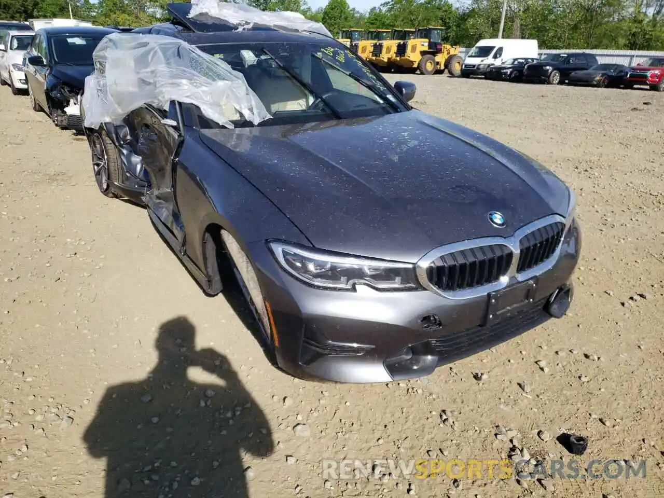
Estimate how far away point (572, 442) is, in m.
2.20
